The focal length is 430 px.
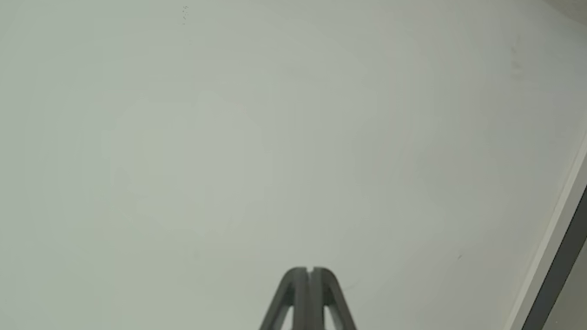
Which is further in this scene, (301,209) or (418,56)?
(301,209)

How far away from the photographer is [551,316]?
0.678 meters

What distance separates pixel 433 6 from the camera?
52.6 cm

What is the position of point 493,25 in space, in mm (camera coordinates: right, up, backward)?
(239, 165, -533)

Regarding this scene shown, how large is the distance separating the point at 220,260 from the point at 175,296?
0.340ft

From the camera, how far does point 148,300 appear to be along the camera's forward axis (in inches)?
26.26

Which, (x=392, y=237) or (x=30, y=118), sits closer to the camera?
(x=30, y=118)

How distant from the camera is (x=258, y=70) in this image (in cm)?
54.9

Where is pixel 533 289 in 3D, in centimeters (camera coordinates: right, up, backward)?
(39.9, -20.2, -65.9)

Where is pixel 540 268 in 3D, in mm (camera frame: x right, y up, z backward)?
(398, -162, -644)

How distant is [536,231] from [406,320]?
0.252 metres

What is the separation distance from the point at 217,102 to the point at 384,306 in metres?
0.412

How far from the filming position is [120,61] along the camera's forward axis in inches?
21.41

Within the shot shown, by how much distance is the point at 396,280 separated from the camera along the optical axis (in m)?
0.658

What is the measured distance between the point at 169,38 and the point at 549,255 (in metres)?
0.623

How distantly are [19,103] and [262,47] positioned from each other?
0.309 metres

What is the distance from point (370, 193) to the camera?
605 millimetres

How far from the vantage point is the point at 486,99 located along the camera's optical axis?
563 millimetres

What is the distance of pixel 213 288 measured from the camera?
0.659 m

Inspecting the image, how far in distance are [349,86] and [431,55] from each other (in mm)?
105
